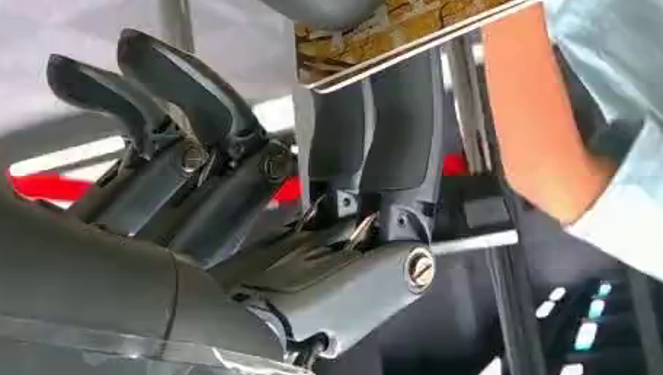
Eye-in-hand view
- point (54, 147) z distance from camera: 3.35 m
- distance between point (54, 147) and point (502, 211): 2.87 m
- depth reading for point (275, 34): 2.66 m
- point (511, 257) depth: 3.22 m
